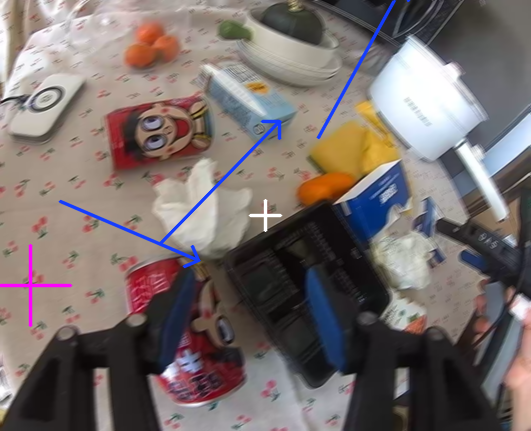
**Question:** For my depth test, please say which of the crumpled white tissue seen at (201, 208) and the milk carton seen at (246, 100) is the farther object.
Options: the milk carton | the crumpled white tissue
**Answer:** the milk carton

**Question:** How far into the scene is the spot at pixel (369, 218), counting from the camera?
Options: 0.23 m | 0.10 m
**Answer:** 0.23 m

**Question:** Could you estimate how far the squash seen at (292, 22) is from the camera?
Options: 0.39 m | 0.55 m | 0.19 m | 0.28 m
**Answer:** 0.28 m

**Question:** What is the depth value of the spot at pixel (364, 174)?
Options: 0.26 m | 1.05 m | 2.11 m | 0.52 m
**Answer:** 0.26 m

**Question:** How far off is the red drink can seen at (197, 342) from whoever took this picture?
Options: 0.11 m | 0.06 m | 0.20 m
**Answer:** 0.11 m

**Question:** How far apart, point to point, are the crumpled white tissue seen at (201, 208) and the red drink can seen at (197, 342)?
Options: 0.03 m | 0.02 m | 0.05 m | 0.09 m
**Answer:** 0.09 m

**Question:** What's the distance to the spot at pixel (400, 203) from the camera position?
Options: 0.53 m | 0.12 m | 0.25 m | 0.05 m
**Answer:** 0.25 m

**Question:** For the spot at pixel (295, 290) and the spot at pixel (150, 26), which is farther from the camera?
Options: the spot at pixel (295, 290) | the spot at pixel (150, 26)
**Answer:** the spot at pixel (150, 26)

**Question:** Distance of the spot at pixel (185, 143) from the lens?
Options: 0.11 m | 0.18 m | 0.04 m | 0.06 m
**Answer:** 0.18 m

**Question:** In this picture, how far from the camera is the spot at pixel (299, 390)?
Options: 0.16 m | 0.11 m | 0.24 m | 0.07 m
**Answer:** 0.16 m

